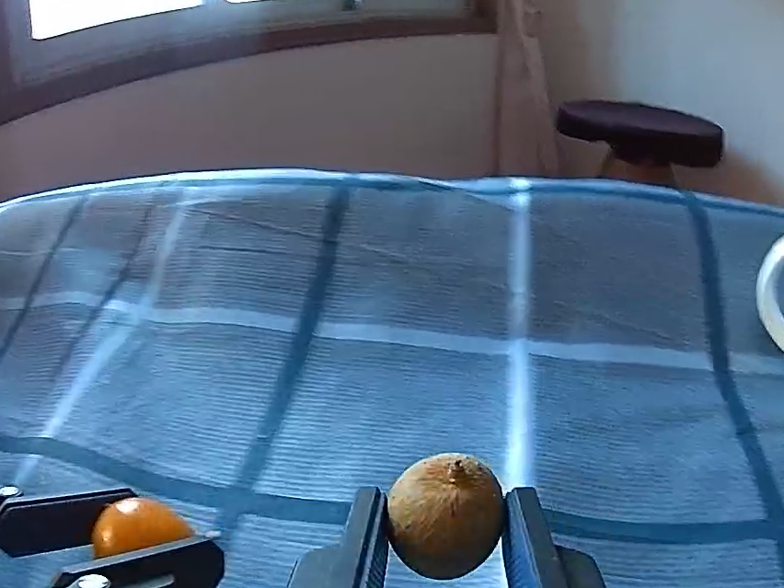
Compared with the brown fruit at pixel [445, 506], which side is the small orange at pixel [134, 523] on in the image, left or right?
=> left
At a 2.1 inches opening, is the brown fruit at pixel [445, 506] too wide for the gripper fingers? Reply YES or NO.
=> NO
